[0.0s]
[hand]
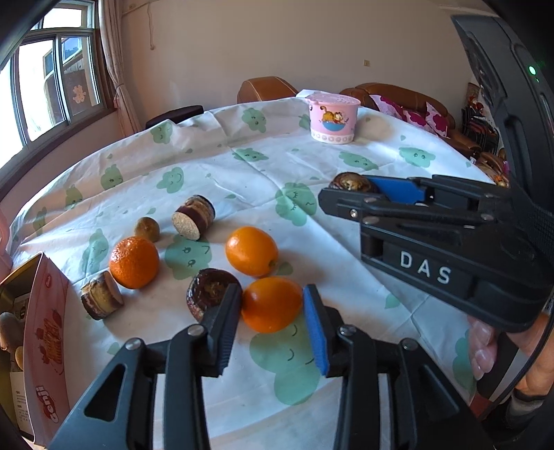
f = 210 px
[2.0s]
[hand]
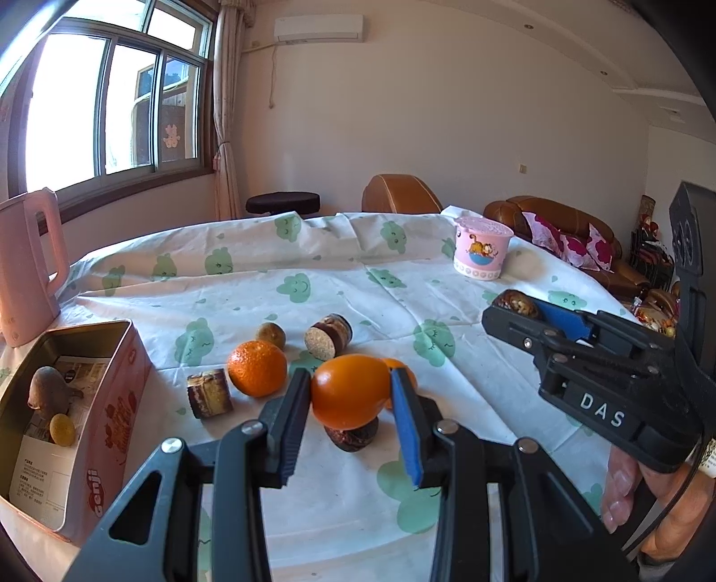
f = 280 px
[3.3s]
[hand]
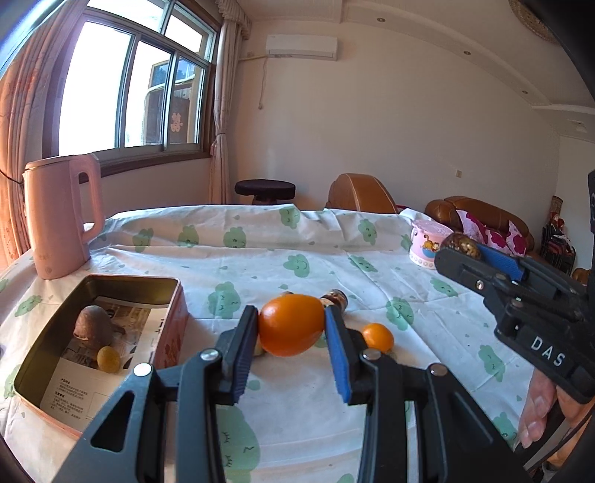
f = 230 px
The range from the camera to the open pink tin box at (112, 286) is 23 cm.
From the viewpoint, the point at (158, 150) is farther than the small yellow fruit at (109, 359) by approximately 130 cm.
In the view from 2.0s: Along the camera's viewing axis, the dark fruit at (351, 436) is 15 cm out.
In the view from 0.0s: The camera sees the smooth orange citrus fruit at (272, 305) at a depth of 11 cm.
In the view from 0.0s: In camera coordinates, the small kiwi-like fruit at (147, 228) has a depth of 18 cm.
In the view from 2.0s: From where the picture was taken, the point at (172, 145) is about 143 cm away.
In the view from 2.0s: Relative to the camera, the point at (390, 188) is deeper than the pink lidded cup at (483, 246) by 98 cm.
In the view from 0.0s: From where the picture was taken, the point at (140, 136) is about 31 cm away.
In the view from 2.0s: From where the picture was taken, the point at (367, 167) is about 226 cm away.
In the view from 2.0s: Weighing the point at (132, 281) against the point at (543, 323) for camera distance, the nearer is the point at (543, 323).
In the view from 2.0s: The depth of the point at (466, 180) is 227 cm.
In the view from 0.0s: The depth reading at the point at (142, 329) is 13 cm.
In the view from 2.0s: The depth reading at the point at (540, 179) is 218 cm.
